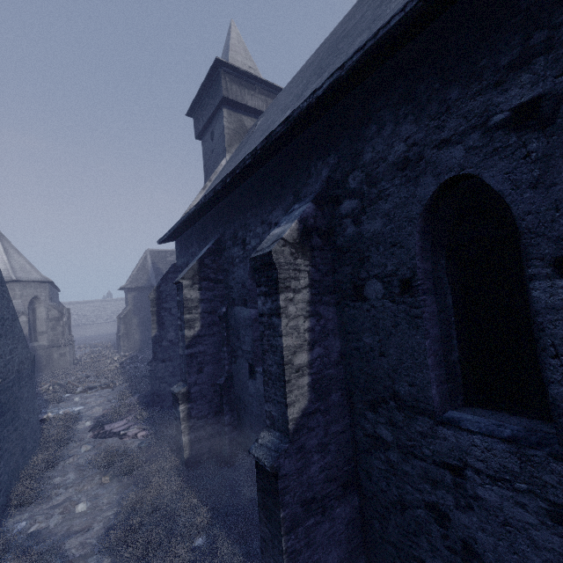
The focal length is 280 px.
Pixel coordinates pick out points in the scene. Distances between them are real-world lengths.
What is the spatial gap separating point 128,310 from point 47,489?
26.0 m

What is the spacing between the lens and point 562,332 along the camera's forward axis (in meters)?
2.38

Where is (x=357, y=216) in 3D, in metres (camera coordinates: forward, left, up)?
(4.09, -1.10, 0.94)

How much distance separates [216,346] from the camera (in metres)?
7.75

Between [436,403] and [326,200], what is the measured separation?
3228 millimetres

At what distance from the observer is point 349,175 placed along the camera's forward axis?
13.7 feet

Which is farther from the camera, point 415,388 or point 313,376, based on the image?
point 313,376

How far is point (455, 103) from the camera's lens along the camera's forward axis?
117 inches

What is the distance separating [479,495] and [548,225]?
2788mm

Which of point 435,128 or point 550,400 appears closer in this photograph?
point 550,400

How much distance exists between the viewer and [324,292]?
4.43 metres

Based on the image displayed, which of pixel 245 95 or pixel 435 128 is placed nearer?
pixel 435 128

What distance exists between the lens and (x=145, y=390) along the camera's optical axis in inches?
559

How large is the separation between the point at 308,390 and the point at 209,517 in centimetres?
380

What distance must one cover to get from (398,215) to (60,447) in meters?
12.2

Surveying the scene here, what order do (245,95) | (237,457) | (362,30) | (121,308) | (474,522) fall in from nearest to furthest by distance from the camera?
(474,522) < (362,30) < (237,457) < (245,95) < (121,308)

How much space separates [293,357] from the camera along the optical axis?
3953mm

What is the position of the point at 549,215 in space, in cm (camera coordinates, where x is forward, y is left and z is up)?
(242, -230, 57)

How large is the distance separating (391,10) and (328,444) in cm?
643

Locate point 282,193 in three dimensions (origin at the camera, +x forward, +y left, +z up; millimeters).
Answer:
(5559, -26, 1728)

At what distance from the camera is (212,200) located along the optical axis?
753 centimetres

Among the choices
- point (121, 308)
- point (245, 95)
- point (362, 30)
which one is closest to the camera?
point (362, 30)

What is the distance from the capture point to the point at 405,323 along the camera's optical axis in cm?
355
